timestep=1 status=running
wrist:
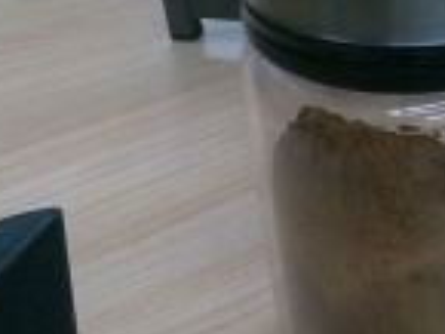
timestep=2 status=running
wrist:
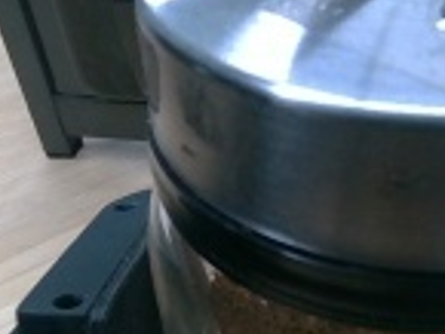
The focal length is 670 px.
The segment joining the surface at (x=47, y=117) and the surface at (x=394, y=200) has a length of 24 centimetres.
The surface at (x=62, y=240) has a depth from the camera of 24 centimetres.
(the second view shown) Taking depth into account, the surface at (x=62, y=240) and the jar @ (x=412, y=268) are 20 centimetres apart.
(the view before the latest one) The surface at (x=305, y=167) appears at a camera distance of 11 centimetres.
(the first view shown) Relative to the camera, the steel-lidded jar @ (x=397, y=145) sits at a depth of 10 centimetres.
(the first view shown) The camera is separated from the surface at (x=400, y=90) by 9 centimetres.
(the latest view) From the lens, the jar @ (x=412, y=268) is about 5 centimetres away.
